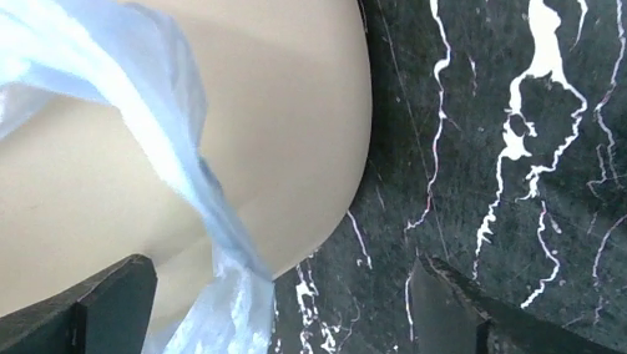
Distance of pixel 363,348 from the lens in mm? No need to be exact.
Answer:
290 mm
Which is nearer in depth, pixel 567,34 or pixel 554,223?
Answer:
Pixel 567,34
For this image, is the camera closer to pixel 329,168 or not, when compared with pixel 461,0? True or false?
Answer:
False
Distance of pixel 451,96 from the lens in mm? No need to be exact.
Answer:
187 mm
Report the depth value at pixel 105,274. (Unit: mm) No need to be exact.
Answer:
125 mm
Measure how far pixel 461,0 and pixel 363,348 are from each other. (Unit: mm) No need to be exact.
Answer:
191 mm
